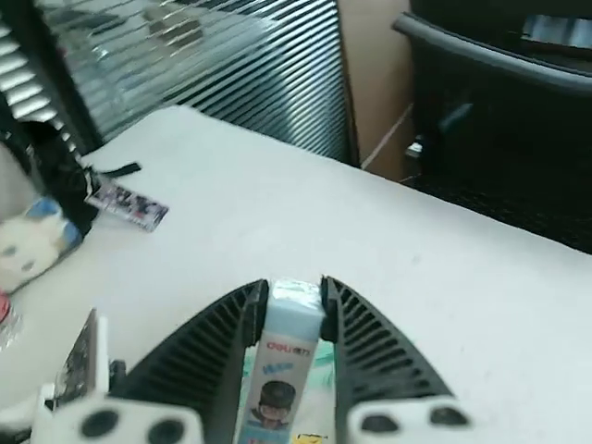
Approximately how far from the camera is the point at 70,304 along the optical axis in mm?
508

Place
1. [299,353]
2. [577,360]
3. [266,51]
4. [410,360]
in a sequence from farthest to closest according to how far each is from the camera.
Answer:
1. [266,51]
2. [577,360]
3. [299,353]
4. [410,360]

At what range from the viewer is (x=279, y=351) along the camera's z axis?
12.9 centimetres

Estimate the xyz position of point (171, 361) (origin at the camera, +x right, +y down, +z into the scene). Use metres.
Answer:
(-0.029, 0.031, 0.093)

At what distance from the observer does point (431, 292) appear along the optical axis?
493 millimetres

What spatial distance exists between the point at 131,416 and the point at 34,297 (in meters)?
0.541

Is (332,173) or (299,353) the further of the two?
(332,173)

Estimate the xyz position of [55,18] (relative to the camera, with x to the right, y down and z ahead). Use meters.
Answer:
(-0.391, -0.320, 0.651)

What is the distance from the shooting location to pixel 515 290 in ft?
1.607

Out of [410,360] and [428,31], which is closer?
[410,360]

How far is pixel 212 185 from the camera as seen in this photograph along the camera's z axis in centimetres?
65.2

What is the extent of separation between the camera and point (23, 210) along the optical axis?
477 mm

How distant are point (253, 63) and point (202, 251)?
0.643 metres

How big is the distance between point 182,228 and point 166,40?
1.483ft

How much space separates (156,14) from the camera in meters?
0.794

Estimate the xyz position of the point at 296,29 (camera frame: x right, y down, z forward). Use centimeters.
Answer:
(-2.1, -50.9, 110.1)

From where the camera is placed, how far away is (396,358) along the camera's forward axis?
95 millimetres

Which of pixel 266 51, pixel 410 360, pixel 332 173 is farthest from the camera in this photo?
pixel 266 51

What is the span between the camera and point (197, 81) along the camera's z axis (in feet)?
3.029

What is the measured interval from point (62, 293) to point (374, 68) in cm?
113.3

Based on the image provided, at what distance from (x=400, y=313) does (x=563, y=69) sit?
341 mm

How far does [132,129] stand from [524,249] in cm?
68.3

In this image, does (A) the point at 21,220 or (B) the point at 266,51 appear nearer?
(A) the point at 21,220
